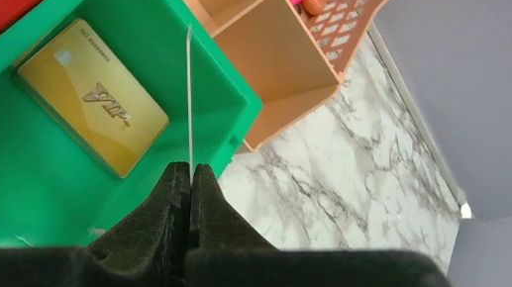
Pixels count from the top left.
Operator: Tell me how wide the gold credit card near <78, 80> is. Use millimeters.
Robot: Measured across, the gold credit card near <78, 80> comes to 52 mm.
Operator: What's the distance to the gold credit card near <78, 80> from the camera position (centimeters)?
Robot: The camera is separated from the gold credit card near <78, 80> by 25.8 cm.
